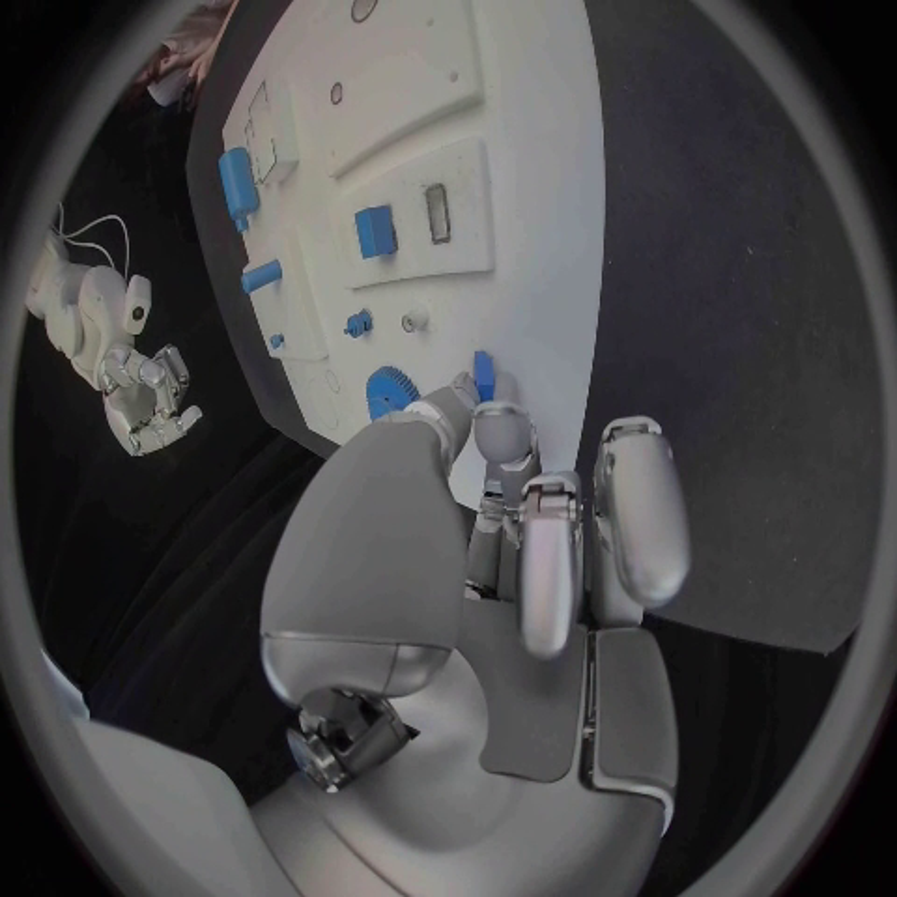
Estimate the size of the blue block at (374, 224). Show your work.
True size ≈ 2.2 cm
Endpoints: (371, 207), (380, 255)
Size in the image = √((380 − 371)² + (255 − 207)²) = 49 px
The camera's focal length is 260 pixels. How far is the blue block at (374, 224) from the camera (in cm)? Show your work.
Distance = focal length × true size ÷ size in the image = 260 × 2.2 ÷ 49 = 11.7 cm
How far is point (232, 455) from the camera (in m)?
0.84
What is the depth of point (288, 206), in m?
0.15
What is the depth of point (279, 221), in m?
0.17
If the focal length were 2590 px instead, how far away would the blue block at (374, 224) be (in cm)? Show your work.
Distance = focal length × true size ÷ size in the image = 2590 × 2.2 ÷ 49 = 116.3 cm
